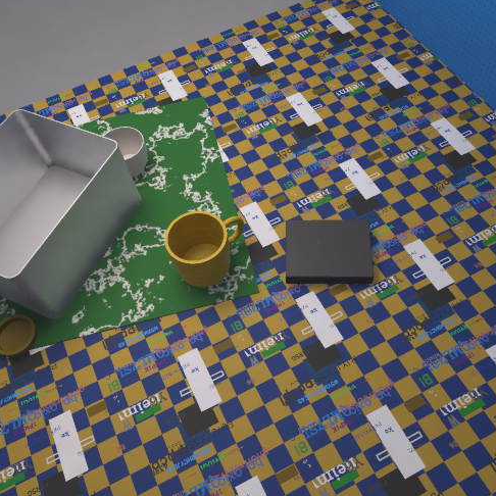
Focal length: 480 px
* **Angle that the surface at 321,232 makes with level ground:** 0 degrees
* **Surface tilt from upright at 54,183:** 90 degrees
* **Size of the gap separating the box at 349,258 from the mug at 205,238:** 6.6cm
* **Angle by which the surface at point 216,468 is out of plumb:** 90 degrees
